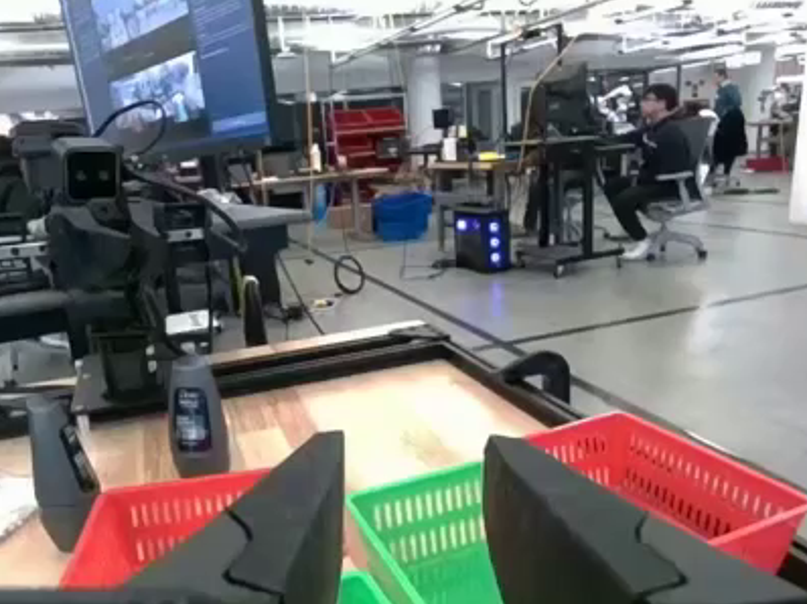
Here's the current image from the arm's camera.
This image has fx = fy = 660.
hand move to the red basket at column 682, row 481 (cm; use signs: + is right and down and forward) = [20.8, 18.3, 28.2]
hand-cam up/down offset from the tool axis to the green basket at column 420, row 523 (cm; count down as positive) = 20.0
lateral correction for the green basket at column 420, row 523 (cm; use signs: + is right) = 3.2
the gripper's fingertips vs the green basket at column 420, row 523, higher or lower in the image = higher
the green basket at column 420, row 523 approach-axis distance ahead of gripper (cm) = 25.9
